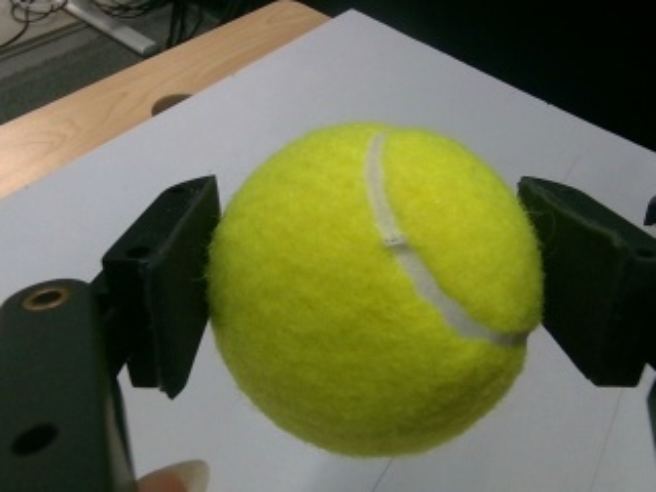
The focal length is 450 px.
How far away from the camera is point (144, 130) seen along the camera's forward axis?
0.36m

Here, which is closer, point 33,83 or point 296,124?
point 296,124

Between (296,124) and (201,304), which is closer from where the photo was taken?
(201,304)

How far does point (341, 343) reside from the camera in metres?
0.07

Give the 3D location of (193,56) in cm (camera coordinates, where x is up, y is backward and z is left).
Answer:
(20.0, -47.2, 14.2)

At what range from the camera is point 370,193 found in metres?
0.08

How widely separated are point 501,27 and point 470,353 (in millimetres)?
692

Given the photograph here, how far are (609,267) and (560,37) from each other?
0.63 metres

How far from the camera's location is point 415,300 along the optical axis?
0.07 metres

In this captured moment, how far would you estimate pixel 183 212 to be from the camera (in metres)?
0.09

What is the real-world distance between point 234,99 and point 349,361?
366mm

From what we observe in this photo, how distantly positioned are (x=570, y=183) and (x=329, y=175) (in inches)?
14.56

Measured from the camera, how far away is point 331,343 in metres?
0.07

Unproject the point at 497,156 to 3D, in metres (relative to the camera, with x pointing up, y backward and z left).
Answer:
(0.079, -0.391, -0.150)

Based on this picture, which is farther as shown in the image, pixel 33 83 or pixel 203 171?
pixel 33 83

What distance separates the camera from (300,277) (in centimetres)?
7.5

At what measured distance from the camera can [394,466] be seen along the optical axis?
227 mm

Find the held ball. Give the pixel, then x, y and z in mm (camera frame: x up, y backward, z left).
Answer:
(376,288), at (-7, -72, -8)
